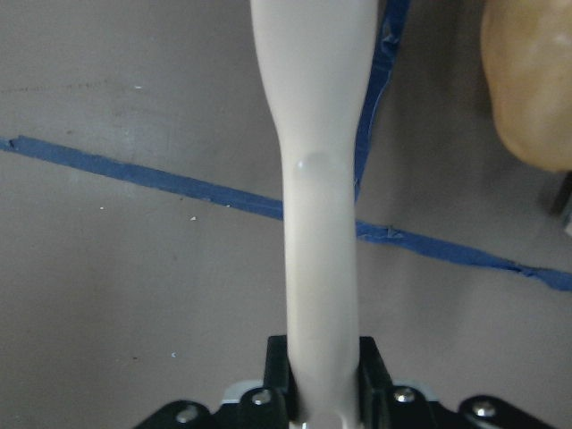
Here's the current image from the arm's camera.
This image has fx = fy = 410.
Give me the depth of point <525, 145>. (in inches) It's about 6.1 in away.
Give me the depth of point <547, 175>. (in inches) It's about 7.7 in away.
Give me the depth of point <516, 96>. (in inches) It's about 5.9 in away.
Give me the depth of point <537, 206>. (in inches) It's about 7.9 in away.
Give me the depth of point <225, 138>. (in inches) It's about 8.2 in away.
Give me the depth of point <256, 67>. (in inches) It's about 7.8 in away.
